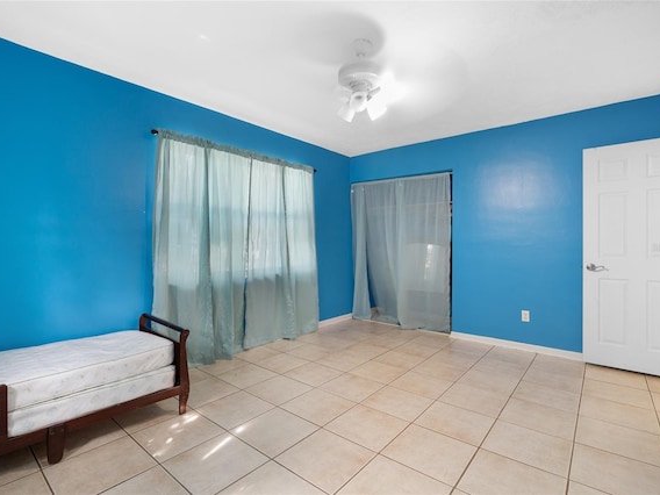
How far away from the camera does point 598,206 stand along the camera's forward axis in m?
3.19

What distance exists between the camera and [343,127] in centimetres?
380

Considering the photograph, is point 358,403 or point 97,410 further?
point 358,403

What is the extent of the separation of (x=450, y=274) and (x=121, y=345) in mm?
3697

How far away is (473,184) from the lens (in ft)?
13.3

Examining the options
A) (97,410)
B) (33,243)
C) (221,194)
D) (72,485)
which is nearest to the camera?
(72,485)

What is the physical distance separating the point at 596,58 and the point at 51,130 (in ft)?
13.2

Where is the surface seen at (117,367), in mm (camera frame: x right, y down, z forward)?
(-1314, 745, 1961)

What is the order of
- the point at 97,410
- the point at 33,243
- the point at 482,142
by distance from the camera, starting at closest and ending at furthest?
1. the point at 97,410
2. the point at 33,243
3. the point at 482,142

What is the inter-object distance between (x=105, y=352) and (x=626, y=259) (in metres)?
4.36

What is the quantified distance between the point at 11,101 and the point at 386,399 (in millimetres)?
3407

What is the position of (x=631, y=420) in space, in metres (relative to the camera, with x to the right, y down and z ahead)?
(2.04, 1.17, 2.24)

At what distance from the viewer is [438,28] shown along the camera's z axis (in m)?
2.04

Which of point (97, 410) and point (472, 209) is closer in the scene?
point (97, 410)

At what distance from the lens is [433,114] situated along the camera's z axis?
345 cm

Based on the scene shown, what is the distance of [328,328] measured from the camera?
4.59m

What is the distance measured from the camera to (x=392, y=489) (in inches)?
62.4

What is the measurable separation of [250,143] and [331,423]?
9.64 ft

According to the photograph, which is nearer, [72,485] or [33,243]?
[72,485]

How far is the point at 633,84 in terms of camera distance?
9.22 feet

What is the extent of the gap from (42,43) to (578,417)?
4490 mm

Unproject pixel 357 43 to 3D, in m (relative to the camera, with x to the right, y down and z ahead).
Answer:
(0.18, -1.36, 2.15)

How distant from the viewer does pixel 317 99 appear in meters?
3.03
